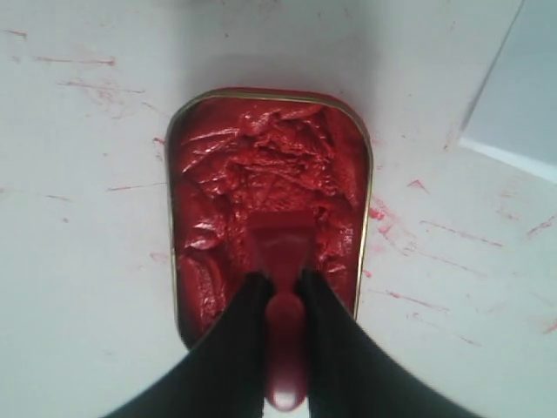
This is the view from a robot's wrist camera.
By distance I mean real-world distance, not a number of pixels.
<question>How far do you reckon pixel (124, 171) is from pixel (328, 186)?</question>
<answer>96 millimetres.</answer>
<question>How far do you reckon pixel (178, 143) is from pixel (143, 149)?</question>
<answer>29 millimetres.</answer>
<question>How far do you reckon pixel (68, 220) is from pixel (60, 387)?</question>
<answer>112 millimetres.</answer>
